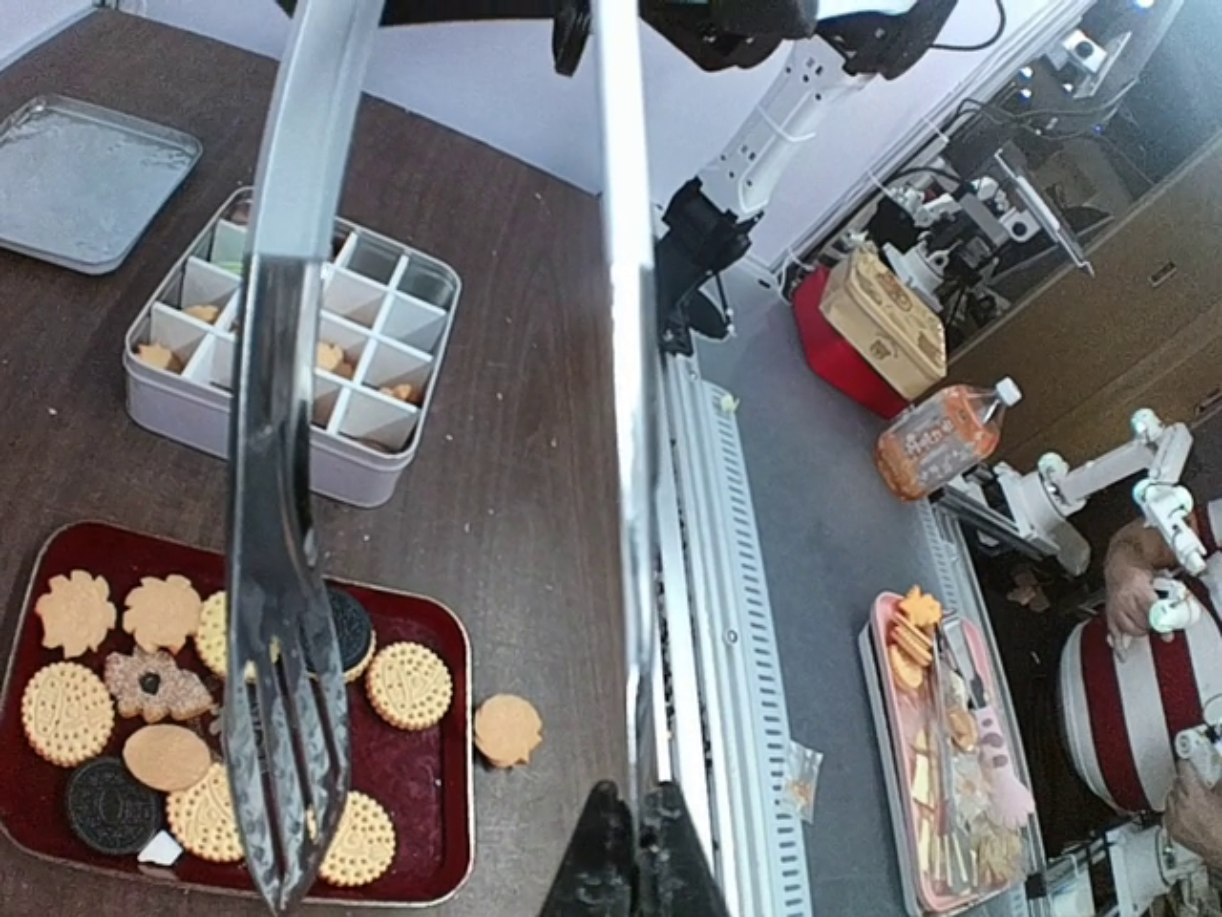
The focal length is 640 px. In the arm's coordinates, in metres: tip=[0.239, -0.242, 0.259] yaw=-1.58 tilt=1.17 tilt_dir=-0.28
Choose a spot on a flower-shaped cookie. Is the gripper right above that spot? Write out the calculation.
Flower-shaped cookie: pixel (149, 688)
Where the gripper would land: (364, 849)
Error right in the image ≈ -0.118 m
Error up in the image ≈ 0.049 m
Image right, in the arm's axes = (cos(yaw), sin(yaw)) = (cos(-1.58), sin(-1.58)) = (-0.009, -1.000)
Image up, in the arm's axes = (-sin(yaw), cos(yaw)) = (1.000, -0.009)
Move = error right × image right + error up × image up = -0.118 × (-0.009, -1.000) + 0.049 × (1.000, -0.009) = (0.050, 0.118) m
New position = tip + move = (0.239, -0.242) + (0.050, 0.118) = (0.289, -0.124) m
Length of the move = √(0.050² + 0.118²) = 0.128 m
Lined up (within 0.02 m)? 0.128 ≥ 0.02, so no
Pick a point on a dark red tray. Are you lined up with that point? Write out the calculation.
Dark red tray: pixel (417, 772)
Where the gripper would land: (364, 849)
Error right in the image ≈ 0.026 m
Error up in the image ≈ 0.048 m
Image right, in the arm's axes = (cos(yaw), sin(yaw)) = (cos(-1.58), sin(-1.58)) = (-0.009, -1.000)
Image up, in the arm's axes = (-sin(yaw), cos(yaw)) = (1.000, -0.009)
Move = error right × image right + error up × image up = 0.026 × (-0.009, -1.000) + 0.048 × (1.000, -0.009) = (0.048, -0.026) m
New position = tip + move = (0.239, -0.242) + (0.048, -0.026) = (0.287, -0.268) m
Length of the move = √(0.048² + (-0.026)²) = 0.055 m
Lined up (within 0.02 m)? 0.055 ≥ 0.02, so no
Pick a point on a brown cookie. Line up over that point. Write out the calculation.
Brown cookie: pixel (163, 606)
Where the gripper would land: (364, 849)
Error right in the image ≈ -0.124 m
Error up in the image ≈ 0.090 m
Image right, in the arm's axes = (cos(yaw), sin(yaw)) = (cos(-1.58), sin(-1.58)) = (-0.009, -1.000)
Image up, in the arm's axes = (-sin(yaw), cos(yaw)) = (1.000, -0.009)
Move = error right × image right + error up × image up = -0.124 × (-0.009, -1.000) + 0.090 × (1.000, -0.009) = (0.091, 0.123) m
New position = tip + move = (0.239, -0.242) + (0.091, 0.123) = (0.330, -0.119) m
Length of the move = √(0.091² + 0.123²) = 0.153 m
Lined up already (within 0.02 m)? 0.153 ≥ 0.02, so no
